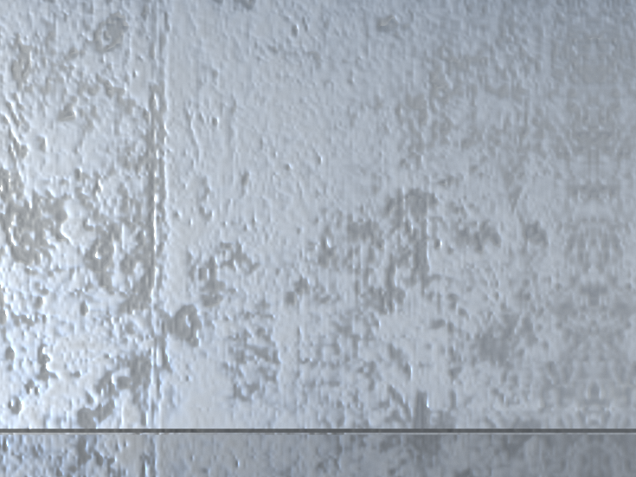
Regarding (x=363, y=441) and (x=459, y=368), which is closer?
(x=363, y=441)

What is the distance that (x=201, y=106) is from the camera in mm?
642

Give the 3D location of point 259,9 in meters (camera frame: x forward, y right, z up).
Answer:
(0.64, -0.05, 0.19)

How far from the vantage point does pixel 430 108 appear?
64 cm

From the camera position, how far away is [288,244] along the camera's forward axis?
64 centimetres

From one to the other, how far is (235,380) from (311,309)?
0.28 feet

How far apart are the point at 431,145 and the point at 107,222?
28cm

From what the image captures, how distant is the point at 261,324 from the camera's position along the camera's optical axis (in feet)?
2.09

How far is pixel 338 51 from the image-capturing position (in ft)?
2.10

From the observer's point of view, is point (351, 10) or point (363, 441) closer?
point (363, 441)

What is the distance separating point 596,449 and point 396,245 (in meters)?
0.25

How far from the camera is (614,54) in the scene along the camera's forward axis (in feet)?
2.08

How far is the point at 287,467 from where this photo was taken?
0.45 metres

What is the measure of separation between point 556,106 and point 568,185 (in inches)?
2.6

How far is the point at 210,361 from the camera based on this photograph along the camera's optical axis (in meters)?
0.64

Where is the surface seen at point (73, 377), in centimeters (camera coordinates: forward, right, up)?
(64, -20, -12)

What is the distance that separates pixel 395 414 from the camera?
2.08 feet

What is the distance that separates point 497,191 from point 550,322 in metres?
0.12

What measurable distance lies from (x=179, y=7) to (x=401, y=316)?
316 mm

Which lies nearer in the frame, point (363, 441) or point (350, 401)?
point (363, 441)

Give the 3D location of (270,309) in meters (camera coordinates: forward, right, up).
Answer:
(0.64, -0.04, -0.06)
